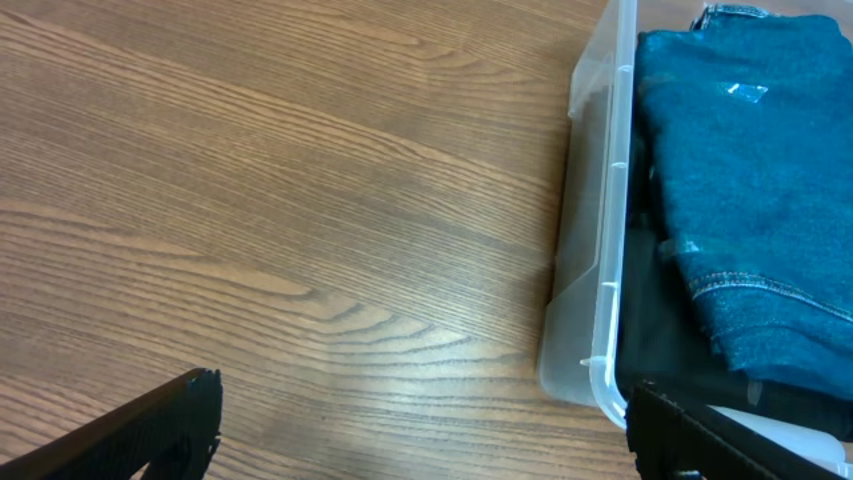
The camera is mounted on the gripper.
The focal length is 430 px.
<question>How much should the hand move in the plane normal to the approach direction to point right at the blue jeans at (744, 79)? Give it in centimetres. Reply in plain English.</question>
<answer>To center the blue jeans at (744, 79) on the tool axis, the gripper moves 25 centimetres to the right and 4 centimetres up.</answer>
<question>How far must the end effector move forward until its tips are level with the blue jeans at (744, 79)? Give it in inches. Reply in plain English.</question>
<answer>The gripper's remaining advance to be level with the blue jeans at (744, 79) is 12 inches.</answer>
